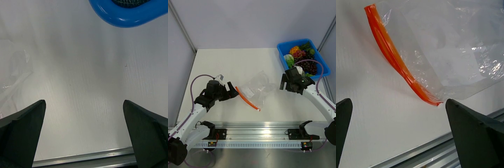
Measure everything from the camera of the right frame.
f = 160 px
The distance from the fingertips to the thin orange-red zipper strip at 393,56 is 0.068 m.
